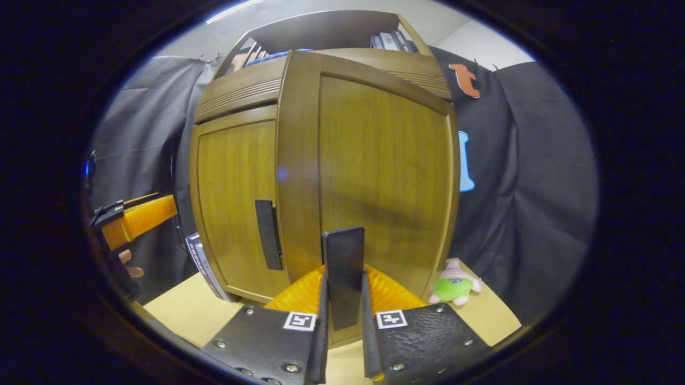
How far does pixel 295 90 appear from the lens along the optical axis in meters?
0.12

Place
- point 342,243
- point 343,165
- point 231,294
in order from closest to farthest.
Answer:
point 342,243, point 343,165, point 231,294

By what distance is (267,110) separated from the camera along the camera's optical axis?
24.9 cm

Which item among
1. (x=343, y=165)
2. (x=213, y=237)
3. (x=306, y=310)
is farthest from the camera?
(x=213, y=237)

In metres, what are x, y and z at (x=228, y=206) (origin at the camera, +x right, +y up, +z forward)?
(-0.229, -0.021, 0.286)

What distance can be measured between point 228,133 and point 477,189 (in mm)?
945

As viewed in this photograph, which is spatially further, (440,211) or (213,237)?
(213,237)

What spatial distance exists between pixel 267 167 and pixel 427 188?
25.3cm

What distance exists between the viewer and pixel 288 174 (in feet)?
0.44

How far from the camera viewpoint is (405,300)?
0.08 meters

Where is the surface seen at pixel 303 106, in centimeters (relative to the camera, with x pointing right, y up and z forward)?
(-3.5, 8.8, 12.6)

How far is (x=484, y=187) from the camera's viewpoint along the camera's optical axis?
633 mm

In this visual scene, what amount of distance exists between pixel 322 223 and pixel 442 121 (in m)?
0.25

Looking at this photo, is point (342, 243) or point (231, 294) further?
point (231, 294)

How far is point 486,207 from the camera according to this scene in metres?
0.66

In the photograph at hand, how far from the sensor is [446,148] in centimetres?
22.5

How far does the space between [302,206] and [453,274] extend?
585 mm

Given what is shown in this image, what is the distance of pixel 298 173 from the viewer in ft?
0.45

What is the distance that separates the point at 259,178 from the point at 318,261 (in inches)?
7.87

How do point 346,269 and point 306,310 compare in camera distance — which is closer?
point 306,310

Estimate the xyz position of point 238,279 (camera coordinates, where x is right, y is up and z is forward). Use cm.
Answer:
(-26.7, -24.1, 33.0)

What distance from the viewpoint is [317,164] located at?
0.471ft

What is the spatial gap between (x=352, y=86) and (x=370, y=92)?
0.02 m
